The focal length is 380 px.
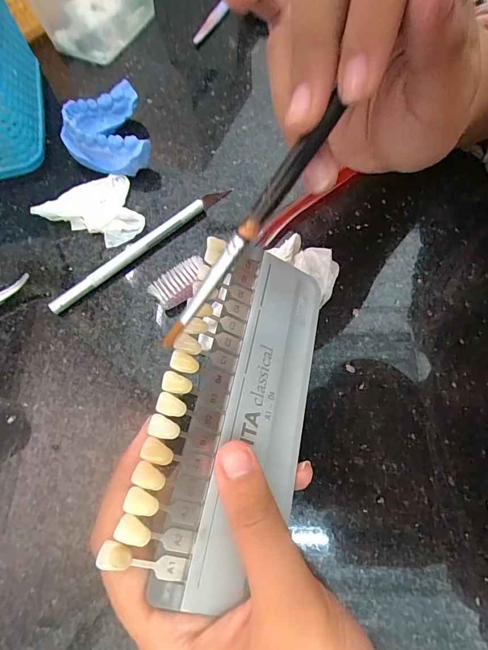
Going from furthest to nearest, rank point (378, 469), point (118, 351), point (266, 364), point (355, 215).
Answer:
point (355, 215) > point (118, 351) > point (378, 469) > point (266, 364)

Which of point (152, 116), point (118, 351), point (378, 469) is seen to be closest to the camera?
point (378, 469)

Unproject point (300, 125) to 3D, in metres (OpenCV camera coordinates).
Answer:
(0.017, -0.060, 0.114)

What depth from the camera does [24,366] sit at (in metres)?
0.217

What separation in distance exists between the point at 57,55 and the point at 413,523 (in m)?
0.428

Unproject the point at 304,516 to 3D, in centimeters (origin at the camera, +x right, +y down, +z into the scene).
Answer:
(2.9, 9.3, 18.2)

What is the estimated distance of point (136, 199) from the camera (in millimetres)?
261

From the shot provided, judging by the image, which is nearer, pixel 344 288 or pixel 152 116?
pixel 344 288

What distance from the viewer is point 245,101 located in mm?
291

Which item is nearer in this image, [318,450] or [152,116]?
[318,450]

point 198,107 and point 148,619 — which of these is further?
point 198,107

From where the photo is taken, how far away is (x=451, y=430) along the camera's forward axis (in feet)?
0.641

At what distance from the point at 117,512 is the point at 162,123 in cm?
27.3

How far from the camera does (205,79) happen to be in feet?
1.011

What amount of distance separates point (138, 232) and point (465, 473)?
23.3cm

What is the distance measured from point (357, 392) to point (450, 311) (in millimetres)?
76

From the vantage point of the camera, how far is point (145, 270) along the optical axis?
238 millimetres

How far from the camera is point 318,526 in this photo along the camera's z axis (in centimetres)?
18.1

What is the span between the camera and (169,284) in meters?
0.223

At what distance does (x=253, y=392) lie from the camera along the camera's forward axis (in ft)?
0.528

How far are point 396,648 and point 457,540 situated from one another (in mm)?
53

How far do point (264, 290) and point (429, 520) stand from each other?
0.136 meters

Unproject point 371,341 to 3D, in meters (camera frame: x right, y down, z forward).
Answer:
(0.074, 0.009, 0.216)
